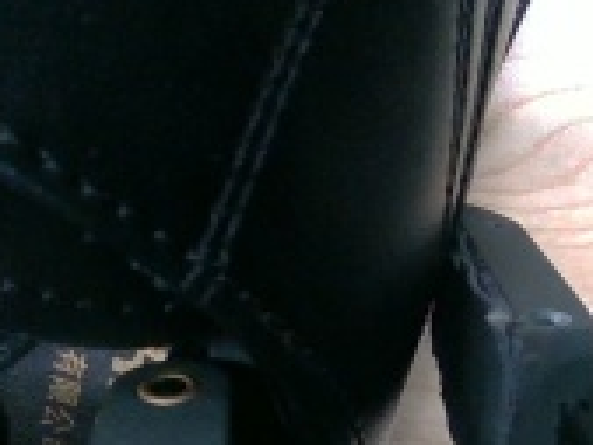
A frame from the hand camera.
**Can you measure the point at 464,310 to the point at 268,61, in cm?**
3.5 centimetres

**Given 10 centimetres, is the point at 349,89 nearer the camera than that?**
yes

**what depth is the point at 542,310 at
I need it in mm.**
76 millimetres

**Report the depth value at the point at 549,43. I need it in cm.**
12.9 centimetres

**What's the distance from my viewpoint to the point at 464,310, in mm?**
84 millimetres

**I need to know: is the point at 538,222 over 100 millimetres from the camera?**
yes

